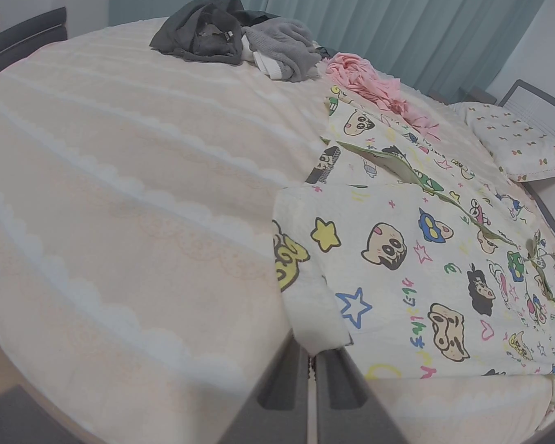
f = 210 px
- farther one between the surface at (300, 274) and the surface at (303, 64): The surface at (303, 64).
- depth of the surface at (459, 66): 93 centimetres.
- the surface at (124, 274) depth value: 11 centimetres.
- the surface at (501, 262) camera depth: 18 centimetres.
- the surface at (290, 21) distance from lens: 37 centimetres.
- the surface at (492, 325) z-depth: 12 centimetres.
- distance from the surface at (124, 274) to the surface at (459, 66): 194 centimetres.
